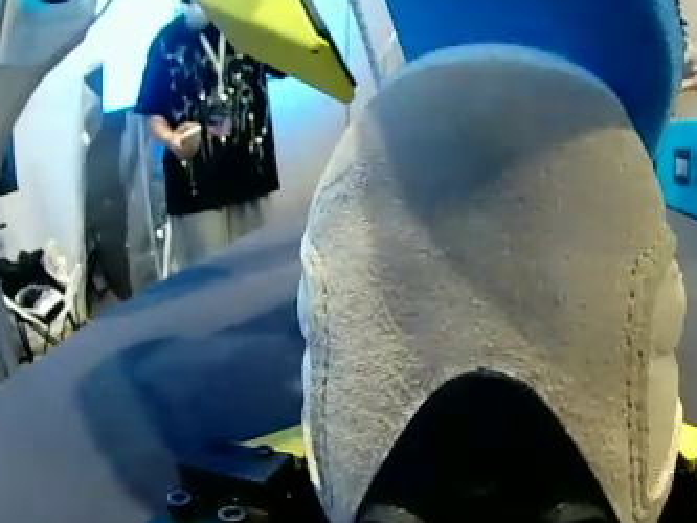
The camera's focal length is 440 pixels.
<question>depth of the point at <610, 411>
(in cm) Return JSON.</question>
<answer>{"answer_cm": 5.5}</answer>
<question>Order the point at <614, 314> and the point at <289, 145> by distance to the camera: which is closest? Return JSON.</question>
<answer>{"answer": "point at <614, 314>"}</answer>
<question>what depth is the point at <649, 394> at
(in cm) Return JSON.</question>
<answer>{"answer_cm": 5.6}</answer>
